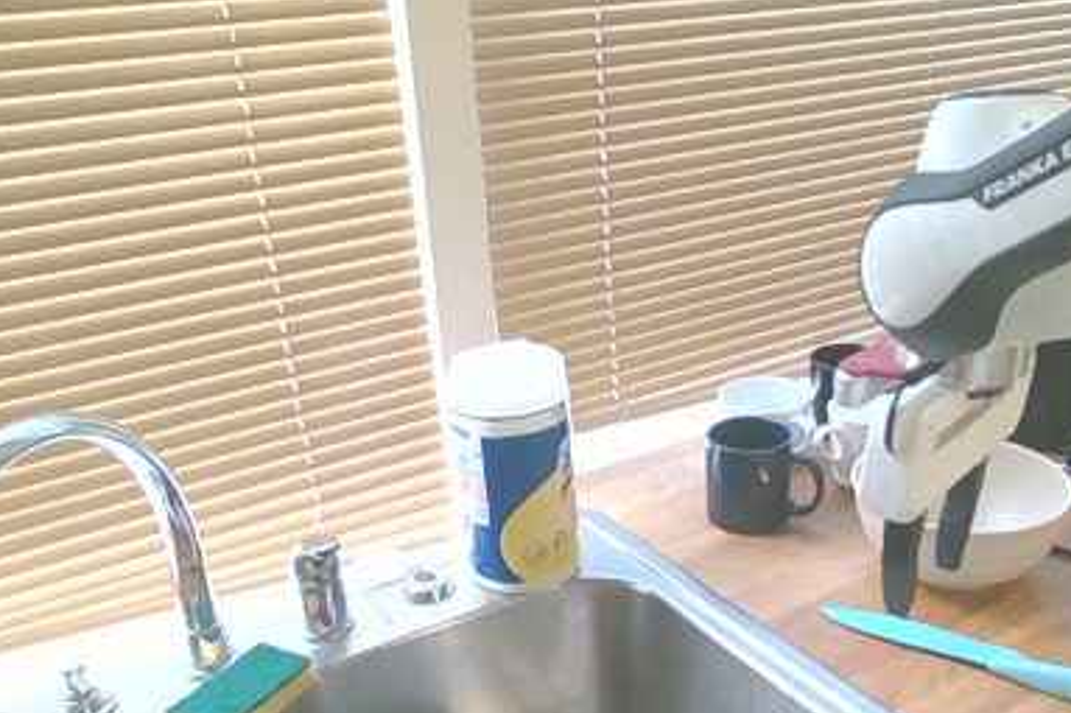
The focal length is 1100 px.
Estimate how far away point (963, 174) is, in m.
0.54
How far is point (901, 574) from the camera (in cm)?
75.1
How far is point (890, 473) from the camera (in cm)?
68.1
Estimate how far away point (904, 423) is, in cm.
67.2
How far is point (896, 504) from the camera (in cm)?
68.3
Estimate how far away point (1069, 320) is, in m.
0.58
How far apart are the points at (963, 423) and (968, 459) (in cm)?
3.3
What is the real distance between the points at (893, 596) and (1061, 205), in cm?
34.9
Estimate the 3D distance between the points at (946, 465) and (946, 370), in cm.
6.7
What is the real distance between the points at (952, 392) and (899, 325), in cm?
13.7
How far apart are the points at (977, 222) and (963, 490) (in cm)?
32.2
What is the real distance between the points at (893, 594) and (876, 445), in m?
0.14
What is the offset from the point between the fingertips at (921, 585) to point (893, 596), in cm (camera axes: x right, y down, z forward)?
-3.2, 0.2, -4.0
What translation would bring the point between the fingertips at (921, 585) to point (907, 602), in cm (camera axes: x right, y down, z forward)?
-2.4, 0.5, -4.6
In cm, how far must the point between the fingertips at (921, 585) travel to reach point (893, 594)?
5.2
